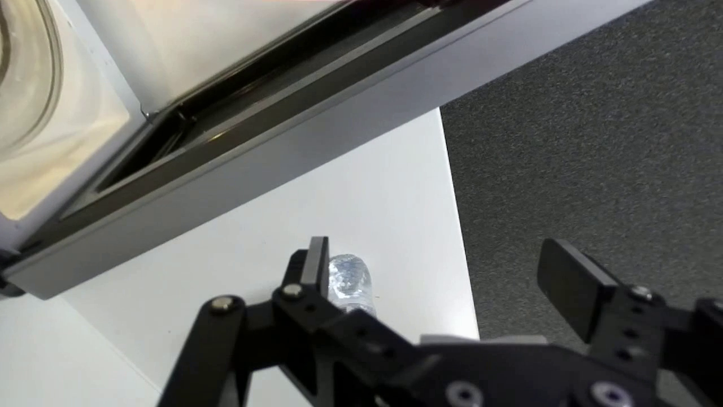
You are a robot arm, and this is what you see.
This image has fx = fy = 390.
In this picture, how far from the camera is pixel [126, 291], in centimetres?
About 56 cm.
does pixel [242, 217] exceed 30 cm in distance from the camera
Yes.
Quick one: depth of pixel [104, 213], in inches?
About 7 in.
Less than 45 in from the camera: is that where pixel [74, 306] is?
Yes.
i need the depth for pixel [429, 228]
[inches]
About 21 in.
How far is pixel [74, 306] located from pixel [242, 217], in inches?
About 12 in.
